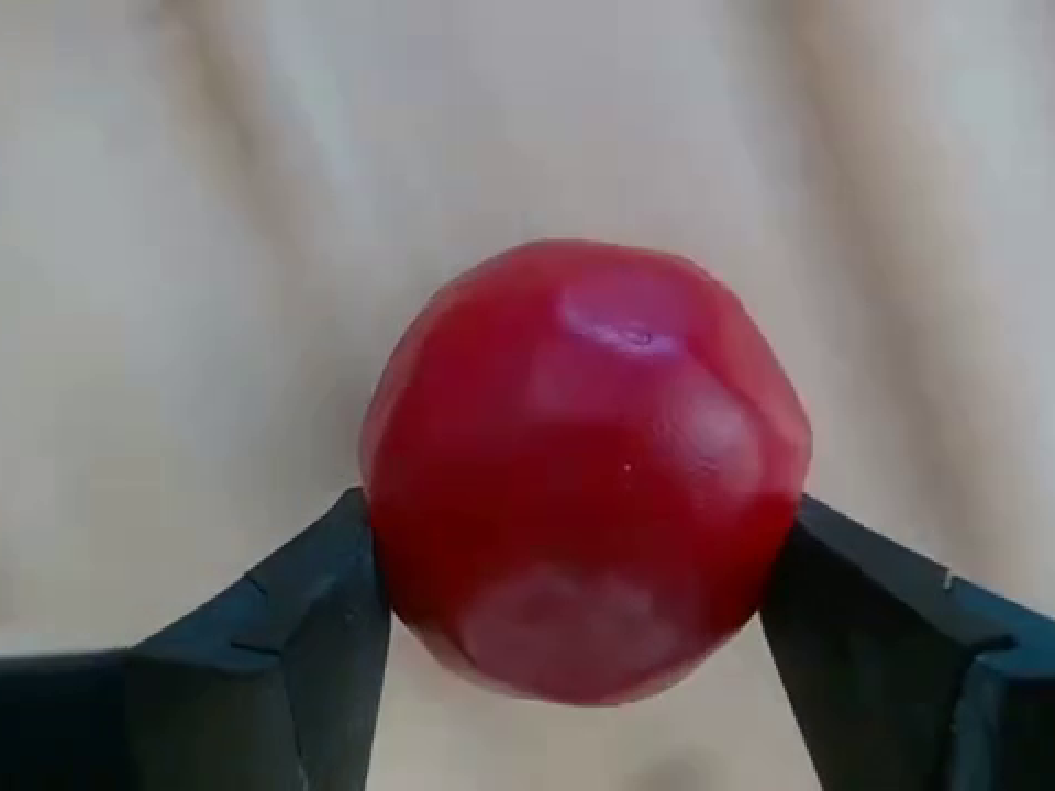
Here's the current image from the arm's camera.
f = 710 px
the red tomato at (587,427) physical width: 0.055 metres.
